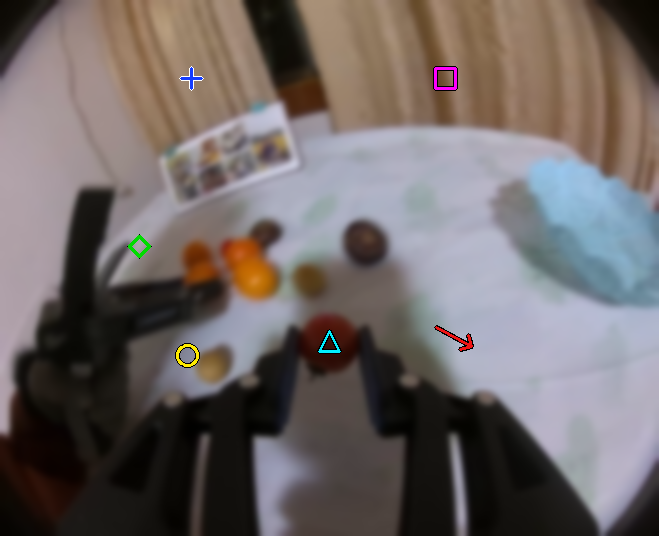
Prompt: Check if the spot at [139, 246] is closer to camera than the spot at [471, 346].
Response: nope

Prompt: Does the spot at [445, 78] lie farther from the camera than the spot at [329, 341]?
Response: yep

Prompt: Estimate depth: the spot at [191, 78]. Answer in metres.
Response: 0.565

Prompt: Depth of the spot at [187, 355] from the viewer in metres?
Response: 0.200

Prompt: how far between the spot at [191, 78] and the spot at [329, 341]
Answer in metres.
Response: 0.922

